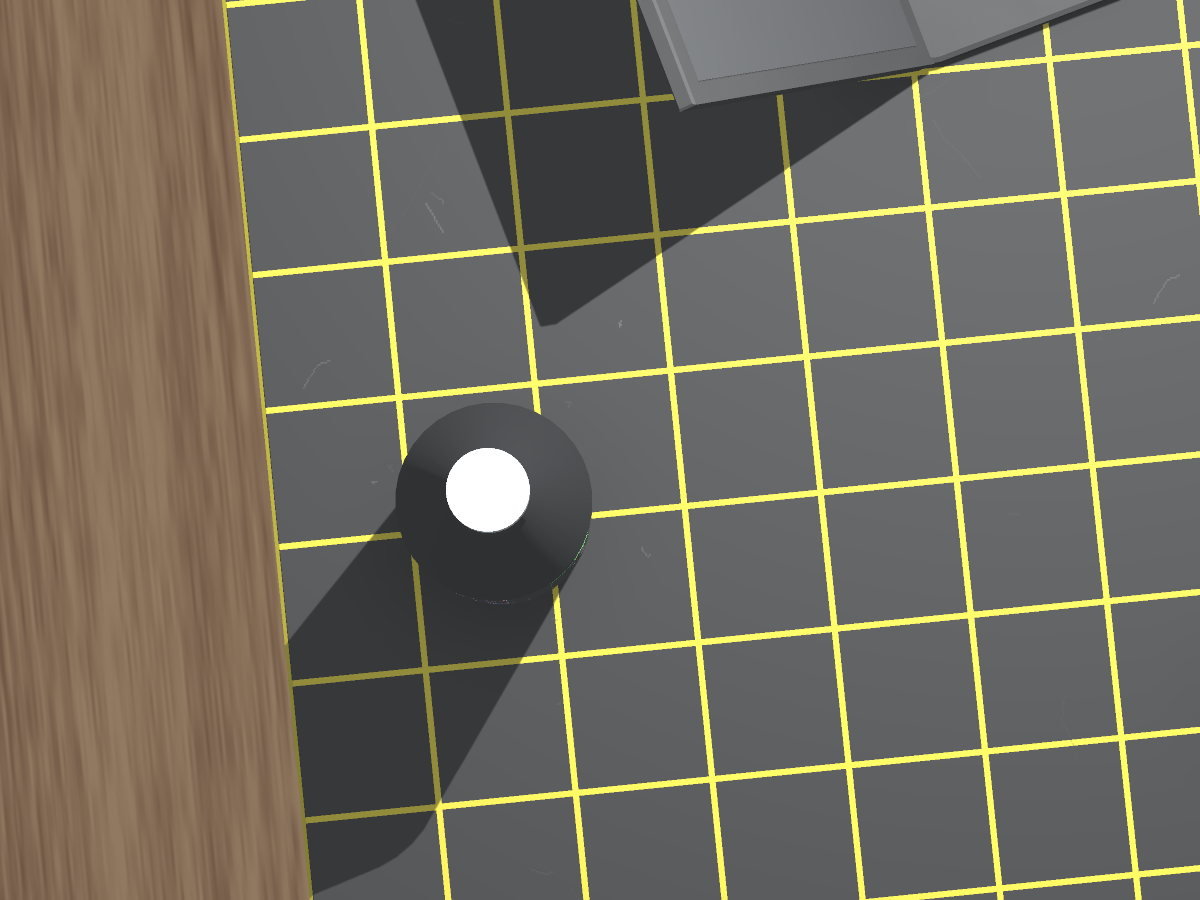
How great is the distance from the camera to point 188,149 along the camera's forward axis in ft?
8.831

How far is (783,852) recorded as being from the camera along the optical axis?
1.832 metres

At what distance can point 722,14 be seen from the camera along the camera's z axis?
5.558ft

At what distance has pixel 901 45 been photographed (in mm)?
1816

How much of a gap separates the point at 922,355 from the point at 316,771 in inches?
12.38

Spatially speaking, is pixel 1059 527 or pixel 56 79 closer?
pixel 1059 527

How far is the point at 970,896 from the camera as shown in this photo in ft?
6.009

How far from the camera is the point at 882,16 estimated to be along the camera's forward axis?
181.0cm

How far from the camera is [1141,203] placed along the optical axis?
1.846 meters

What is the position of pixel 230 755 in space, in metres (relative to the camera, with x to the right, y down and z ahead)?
(-0.230, 0.190, 2.674)

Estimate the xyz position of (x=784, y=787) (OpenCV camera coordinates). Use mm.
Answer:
(79, 144, 1833)

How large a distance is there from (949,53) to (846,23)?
0.074 meters

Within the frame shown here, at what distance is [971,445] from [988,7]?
7.38 inches

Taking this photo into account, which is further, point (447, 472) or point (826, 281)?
point (826, 281)

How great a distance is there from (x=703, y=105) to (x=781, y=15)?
3.48 inches

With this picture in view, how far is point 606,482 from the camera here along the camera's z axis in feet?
6.033

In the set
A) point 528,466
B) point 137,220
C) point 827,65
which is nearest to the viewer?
point 528,466
